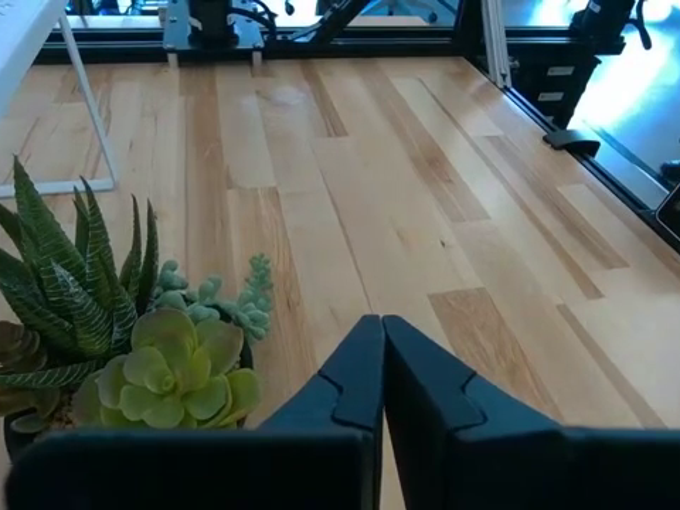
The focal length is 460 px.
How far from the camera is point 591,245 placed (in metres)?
0.408

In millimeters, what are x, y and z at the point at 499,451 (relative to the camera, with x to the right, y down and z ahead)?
(15, 19, 44)

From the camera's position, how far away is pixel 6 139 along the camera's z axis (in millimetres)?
475

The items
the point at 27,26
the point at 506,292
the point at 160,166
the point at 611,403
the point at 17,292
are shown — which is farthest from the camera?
the point at 160,166

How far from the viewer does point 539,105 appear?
0.801 m

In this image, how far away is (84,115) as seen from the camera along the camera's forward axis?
52.0cm

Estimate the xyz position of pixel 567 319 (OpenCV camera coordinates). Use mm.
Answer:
(171, 49, 343)

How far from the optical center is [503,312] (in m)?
0.344

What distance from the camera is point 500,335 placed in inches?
12.93

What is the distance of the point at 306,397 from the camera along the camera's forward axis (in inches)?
2.63

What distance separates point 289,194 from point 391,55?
1.297 ft

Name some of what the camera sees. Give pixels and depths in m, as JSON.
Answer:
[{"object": "plant", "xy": [111, 340], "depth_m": 0.192}]

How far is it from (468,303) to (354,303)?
87 mm

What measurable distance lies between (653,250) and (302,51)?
1.719 feet

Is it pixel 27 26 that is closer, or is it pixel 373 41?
pixel 27 26

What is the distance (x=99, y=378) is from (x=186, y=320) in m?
0.041

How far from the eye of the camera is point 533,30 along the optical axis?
76.6 cm

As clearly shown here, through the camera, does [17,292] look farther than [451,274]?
No
